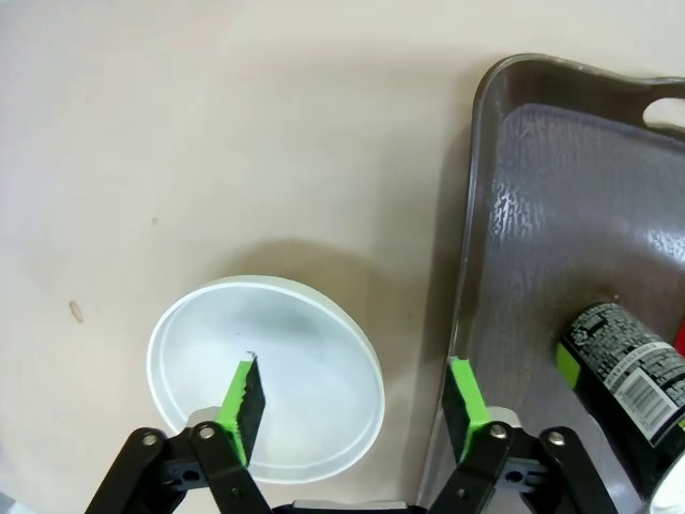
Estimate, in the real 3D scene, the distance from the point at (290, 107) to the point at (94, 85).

12.0 cm

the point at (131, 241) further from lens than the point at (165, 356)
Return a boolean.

true

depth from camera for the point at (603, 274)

18.0 cm

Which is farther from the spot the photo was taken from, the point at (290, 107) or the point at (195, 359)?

the point at (195, 359)

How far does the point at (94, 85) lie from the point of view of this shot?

17.2 cm

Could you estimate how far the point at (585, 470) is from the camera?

7.7 cm

